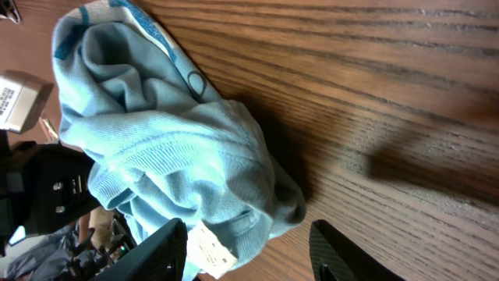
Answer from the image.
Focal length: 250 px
Q1. How much further along its pointing direction must the tool tip go to reach the level of the blue cloth located at <185, 167>, in mm? Reply in plain English.
A1. Approx. 25 millimetres.

Q2. If the gripper were to line up with the blue cloth located at <185, 167>, would it shift left or right? Reply in plain English.
A2. I'm going with left.

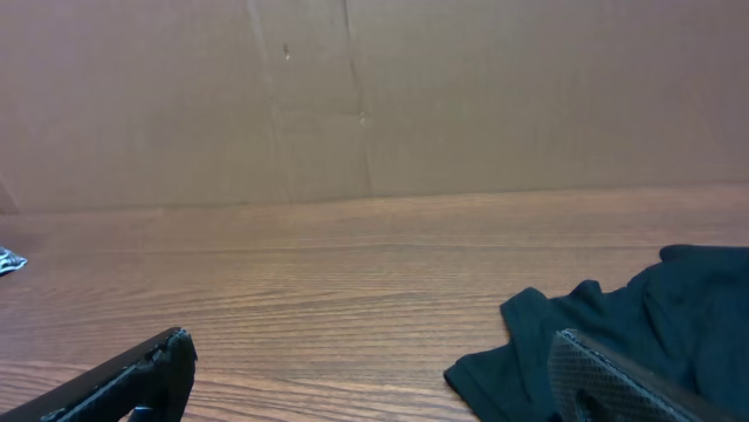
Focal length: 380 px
Q3. How much further along its pointing direction must the tool tip go to reach the level of the black T-shirt located at <672, 320>, in mm? Reply in plain English.
A3. Approx. 172 millimetres.

Q4. If the gripper were to line up with the black T-shirt located at <672, 320>, would it shift left or right? Reply in plain English.
A4. I'm going with right.

